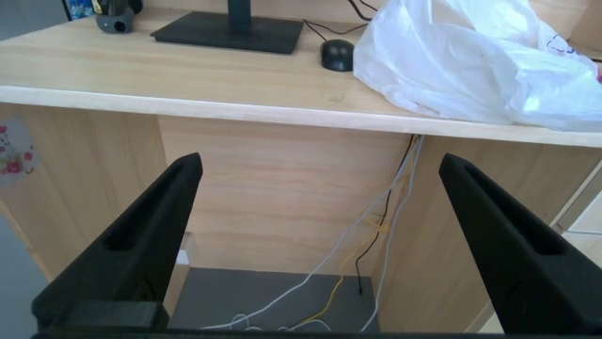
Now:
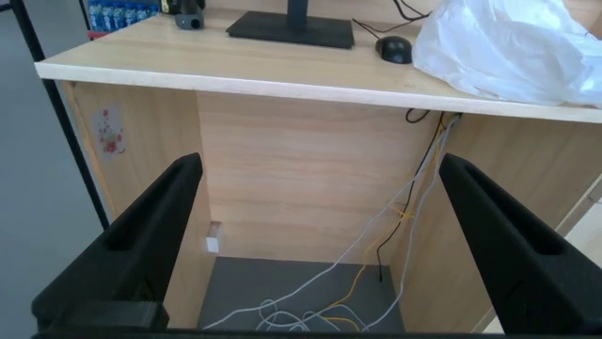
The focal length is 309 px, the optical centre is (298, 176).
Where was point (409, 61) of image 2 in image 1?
[350, 69]
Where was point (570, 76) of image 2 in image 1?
[505, 95]
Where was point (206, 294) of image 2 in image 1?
[175, 308]
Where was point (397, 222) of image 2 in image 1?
[375, 233]
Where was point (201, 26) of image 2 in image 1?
[128, 30]
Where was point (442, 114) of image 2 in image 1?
hidden
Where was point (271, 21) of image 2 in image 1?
[212, 23]
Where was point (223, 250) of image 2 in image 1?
[194, 261]
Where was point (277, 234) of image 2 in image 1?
[251, 244]
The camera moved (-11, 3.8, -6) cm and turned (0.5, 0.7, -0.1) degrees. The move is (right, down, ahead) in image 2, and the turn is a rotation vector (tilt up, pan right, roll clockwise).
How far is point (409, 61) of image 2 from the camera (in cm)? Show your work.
Match in image 1: (350, 69)
Lens distortion: small
Without the rotation = (350, 69) rotated by (-0.5, -0.7, 0.1) degrees = (346, 72)
Parallax in x = 346 - 409 = -63 px
Pixels from centre = 346 - 298 = 48 px
Depth = (focal length * move right - pixels from centre * move ahead) / parallax = (309 * (-11) - 48 * (-6)) / (-63) = (-3399 - (-288)) / (-63) = -3111 / (-63) = 49.4 cm
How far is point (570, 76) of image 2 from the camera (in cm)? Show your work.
Match in image 1: (505, 95)
Lens distortion: small
Without the rotation = (505, 95) rotated by (-0.5, -0.7, 0.1) degrees = (499, 99)
Parallax in x = 499 - 570 = -71 px
Pixels from centre = 499 - 298 = 201 px
Depth = (focal length * move right - pixels from centre * move ahead) / parallax = (309 * (-11) - 201 * (-6)) / (-71) = (-3399 - (-1206)) / (-71) = -2193 / (-71) = 30.9 cm
